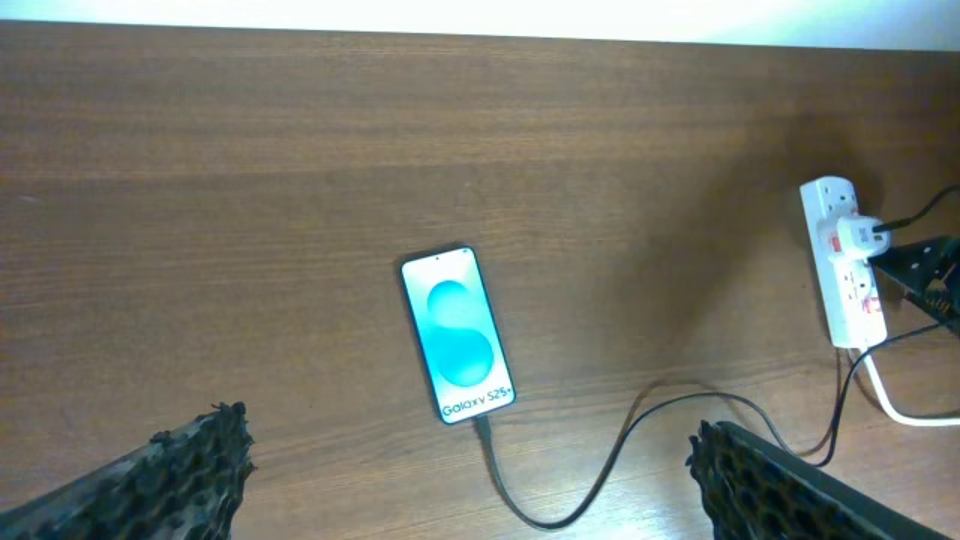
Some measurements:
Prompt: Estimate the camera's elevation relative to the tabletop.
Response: About 470 mm

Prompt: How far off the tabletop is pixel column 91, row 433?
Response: About 0 mm

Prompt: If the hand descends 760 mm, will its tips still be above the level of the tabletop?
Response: No

